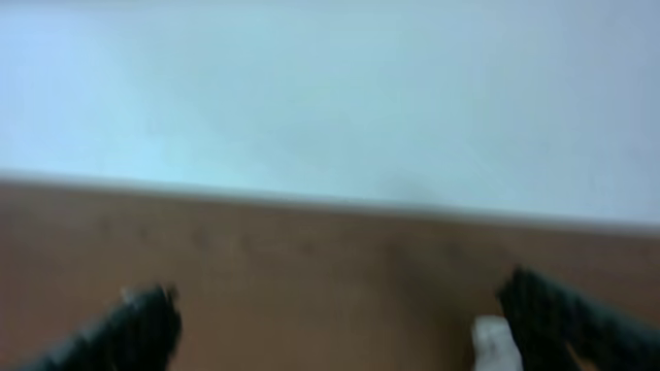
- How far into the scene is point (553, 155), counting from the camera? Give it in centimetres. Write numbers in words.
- forty-eight centimetres
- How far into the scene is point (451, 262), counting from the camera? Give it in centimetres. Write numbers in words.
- fifty-one centimetres
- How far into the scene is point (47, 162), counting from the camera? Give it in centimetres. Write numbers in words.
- sixty-eight centimetres
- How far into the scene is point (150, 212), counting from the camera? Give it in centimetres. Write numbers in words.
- sixty-four centimetres
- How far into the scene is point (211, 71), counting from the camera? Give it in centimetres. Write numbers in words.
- forty-eight centimetres
